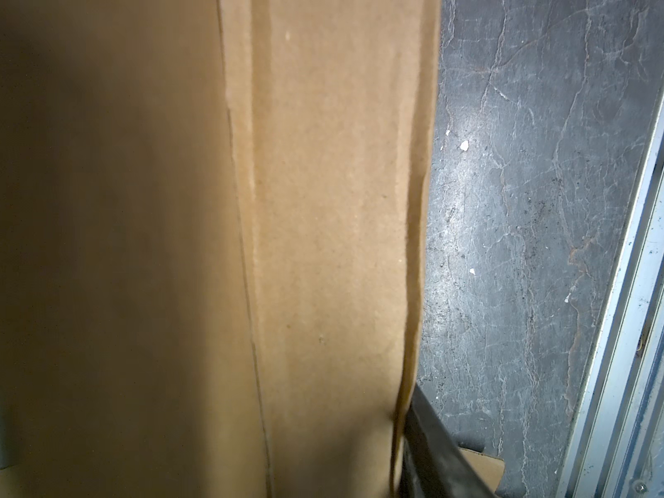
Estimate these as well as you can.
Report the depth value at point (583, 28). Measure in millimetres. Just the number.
204

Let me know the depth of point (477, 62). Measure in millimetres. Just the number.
208

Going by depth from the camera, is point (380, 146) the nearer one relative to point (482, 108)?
Yes

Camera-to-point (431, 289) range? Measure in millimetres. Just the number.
241

